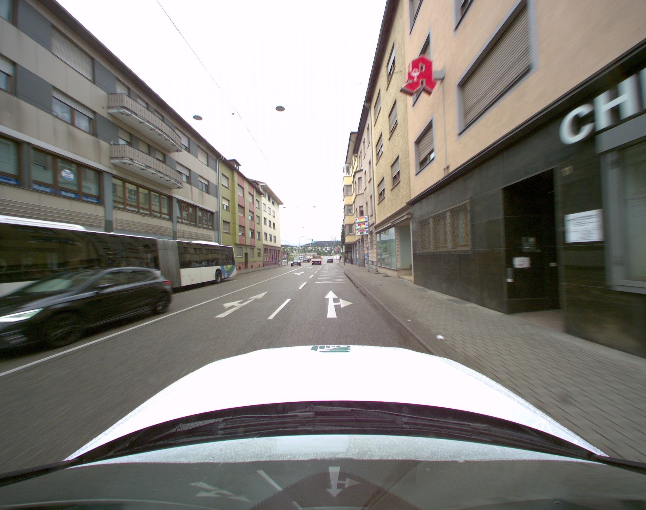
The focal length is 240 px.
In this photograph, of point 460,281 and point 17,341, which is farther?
point 460,281

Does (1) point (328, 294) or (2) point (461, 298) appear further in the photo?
(1) point (328, 294)

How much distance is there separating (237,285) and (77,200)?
9195 mm

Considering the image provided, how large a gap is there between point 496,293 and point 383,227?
1121cm

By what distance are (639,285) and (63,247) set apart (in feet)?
50.1

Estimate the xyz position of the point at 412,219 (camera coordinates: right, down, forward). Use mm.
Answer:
(3998, -1575, 11409)

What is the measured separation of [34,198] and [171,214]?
932 cm

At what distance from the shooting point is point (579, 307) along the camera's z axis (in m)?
3.83

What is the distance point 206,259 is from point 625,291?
21.1m

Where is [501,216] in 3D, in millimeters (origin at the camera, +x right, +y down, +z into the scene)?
(3954, -825, 5481)

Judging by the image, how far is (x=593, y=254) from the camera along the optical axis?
3580 millimetres

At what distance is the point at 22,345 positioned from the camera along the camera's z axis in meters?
4.26

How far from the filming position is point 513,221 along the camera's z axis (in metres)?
5.48

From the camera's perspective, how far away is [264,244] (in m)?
47.9

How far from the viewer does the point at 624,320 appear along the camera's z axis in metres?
3.22

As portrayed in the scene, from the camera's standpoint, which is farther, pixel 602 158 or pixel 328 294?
pixel 328 294

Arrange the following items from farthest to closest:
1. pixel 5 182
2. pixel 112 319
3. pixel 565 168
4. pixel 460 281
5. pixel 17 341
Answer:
pixel 5 182, pixel 460 281, pixel 112 319, pixel 17 341, pixel 565 168

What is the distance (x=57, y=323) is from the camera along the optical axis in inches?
175

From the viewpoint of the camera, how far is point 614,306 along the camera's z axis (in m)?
3.33

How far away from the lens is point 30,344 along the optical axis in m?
4.27

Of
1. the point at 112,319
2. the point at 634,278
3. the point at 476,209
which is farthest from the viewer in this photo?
the point at 476,209

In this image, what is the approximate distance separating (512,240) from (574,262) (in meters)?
1.66

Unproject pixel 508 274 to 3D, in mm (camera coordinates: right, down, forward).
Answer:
(4055, 471, 5415)
